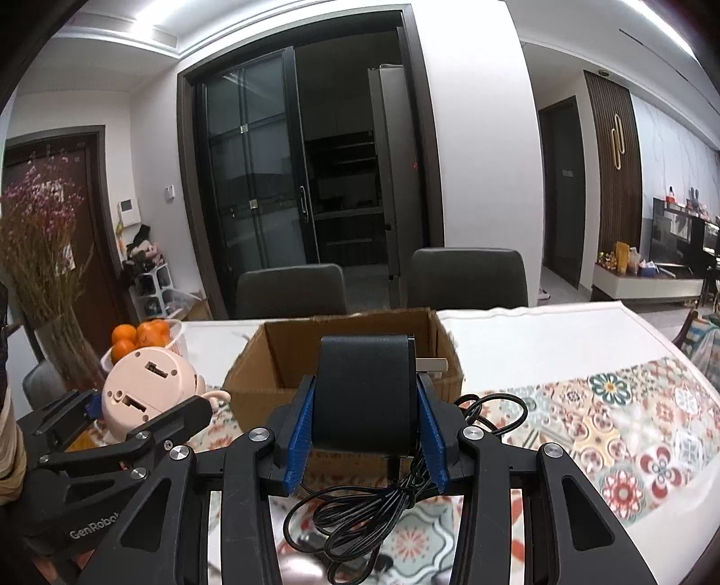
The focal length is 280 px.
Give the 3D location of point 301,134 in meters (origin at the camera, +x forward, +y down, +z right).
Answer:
(1.302, -0.984, -0.352)

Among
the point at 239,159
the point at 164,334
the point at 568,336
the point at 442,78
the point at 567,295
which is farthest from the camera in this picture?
the point at 567,295

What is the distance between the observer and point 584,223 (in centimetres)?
209.1

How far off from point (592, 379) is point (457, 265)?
1.728 ft

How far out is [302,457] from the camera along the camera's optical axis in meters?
0.08

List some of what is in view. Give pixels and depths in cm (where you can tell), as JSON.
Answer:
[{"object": "black power adapter", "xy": [364, 396], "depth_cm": 10.1}, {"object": "patterned runner", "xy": [607, 418]}, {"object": "open cardboard box", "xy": [289, 356], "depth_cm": 38.3}]

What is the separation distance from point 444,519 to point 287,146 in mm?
1703

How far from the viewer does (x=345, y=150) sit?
3.02m

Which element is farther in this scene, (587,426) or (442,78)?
(442,78)

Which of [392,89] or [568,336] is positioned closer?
[568,336]

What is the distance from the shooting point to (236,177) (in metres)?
1.46

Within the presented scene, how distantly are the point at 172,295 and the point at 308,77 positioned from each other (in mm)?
3023

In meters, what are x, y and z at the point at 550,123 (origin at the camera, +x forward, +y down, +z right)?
(2.234, -2.282, 2.275)

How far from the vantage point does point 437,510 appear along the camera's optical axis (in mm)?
237

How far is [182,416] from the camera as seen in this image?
105 mm

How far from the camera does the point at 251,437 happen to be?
7.4cm

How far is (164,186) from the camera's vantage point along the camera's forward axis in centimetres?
139.6

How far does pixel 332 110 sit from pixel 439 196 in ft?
8.22
